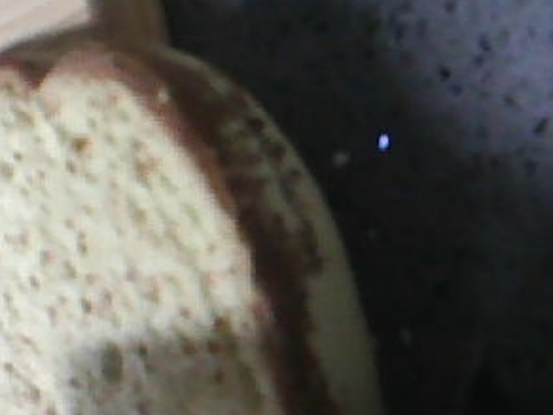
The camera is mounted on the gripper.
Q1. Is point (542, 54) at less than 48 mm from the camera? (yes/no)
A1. No

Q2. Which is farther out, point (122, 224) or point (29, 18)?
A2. Point (29, 18) sits farther back.

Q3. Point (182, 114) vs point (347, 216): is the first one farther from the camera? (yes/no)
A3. No

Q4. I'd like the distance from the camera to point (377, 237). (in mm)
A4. Around 135 mm.

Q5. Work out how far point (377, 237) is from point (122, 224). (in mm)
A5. It comes to 38 mm.

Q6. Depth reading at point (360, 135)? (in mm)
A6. Around 135 mm.

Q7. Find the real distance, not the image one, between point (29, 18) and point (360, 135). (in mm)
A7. I'd say 60 mm.

